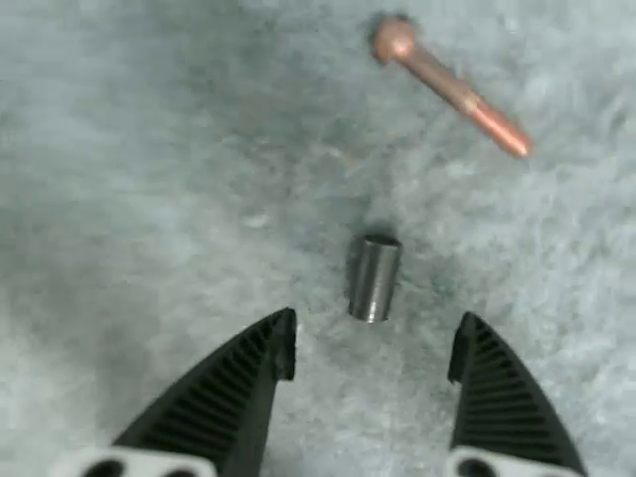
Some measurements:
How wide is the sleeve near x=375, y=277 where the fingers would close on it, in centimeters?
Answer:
I'd say 1.6 centimeters.
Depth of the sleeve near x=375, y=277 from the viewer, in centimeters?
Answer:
17.6 centimeters from the camera.
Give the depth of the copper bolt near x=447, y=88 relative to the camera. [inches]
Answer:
About 6.7 inches.
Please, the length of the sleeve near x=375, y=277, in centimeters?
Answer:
around 3.6 centimeters
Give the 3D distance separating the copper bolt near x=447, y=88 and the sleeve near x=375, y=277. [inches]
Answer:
~3.0 inches
